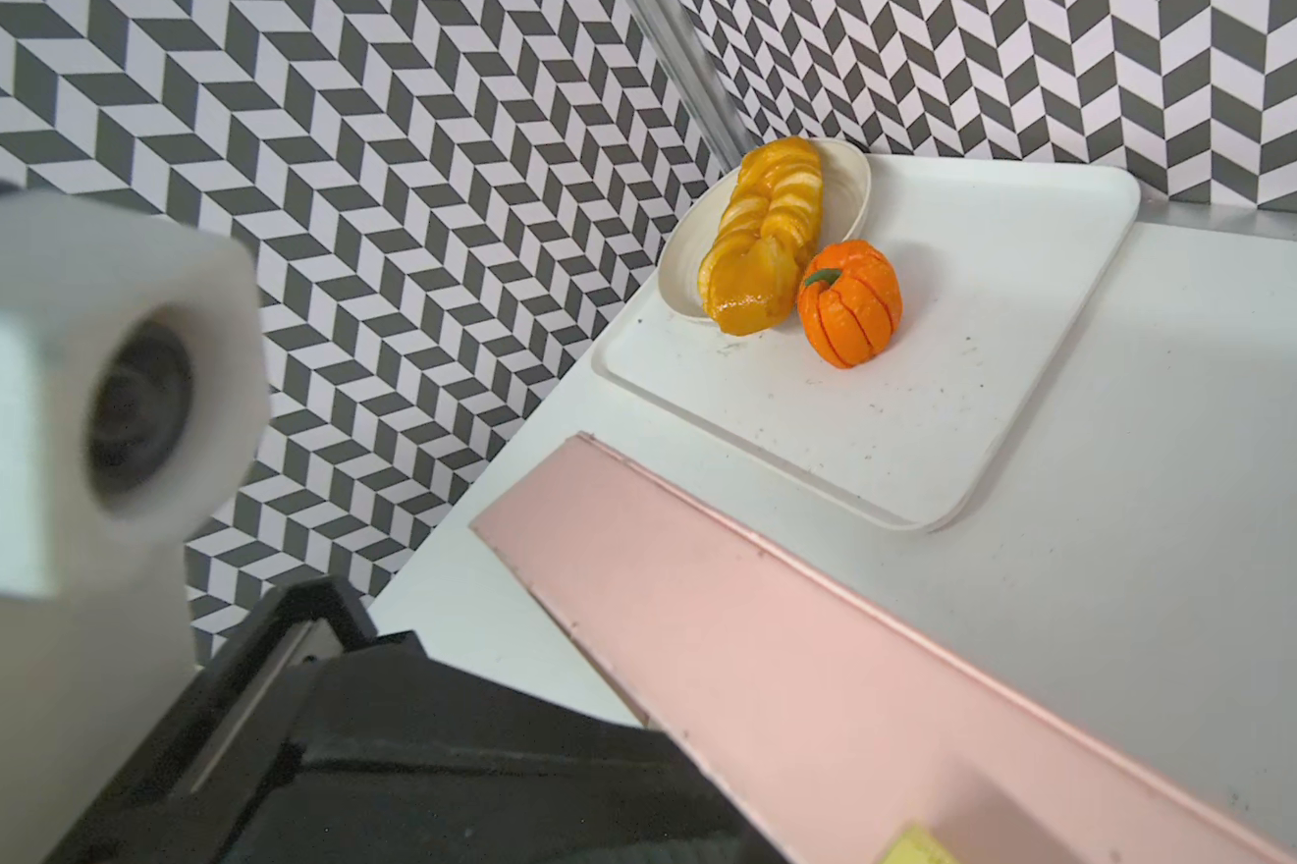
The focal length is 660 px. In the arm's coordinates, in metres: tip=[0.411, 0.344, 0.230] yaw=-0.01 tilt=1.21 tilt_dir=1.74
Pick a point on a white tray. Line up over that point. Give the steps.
White tray: pixel (1001, 238)
Spot straight below the gripper: (783, 798)
Error right in the image ~ 0.077 m
Error up in the image ~ 0.339 m
Image right, in the arm's axes = (cos(yaw), sin(yaw)) = (cos(-0.01), sin(-0.01)) = (1.000, -0.010)
Image up, in the arm's axes = (-sin(yaw), cos(yaw)) = (0.010, 1.000)
Move = error right * image right + error up * image up = 0.077 * (1.000, -0.010) + 0.339 * (0.010, 1.000) = (0.080, 0.338) m
Goal = tip + move = (0.411, 0.344) + (0.080, 0.338) = (0.491, 0.682) m
Length of the move = sqrt(0.080**2 + 0.338**2) = 0.347 m
Lined up already (within 0.02 m)? 0.347 >= 0.02, so no
